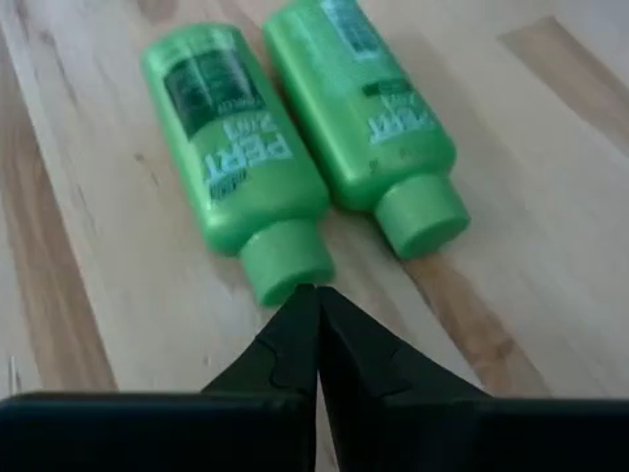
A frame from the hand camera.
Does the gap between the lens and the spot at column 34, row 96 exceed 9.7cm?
yes
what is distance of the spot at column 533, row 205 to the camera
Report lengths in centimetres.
around 14.4cm
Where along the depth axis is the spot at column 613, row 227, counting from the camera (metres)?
around 0.142m
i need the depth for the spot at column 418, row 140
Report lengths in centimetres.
around 12.0cm
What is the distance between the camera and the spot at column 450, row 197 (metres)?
around 0.117m
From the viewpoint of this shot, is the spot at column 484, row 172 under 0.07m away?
no
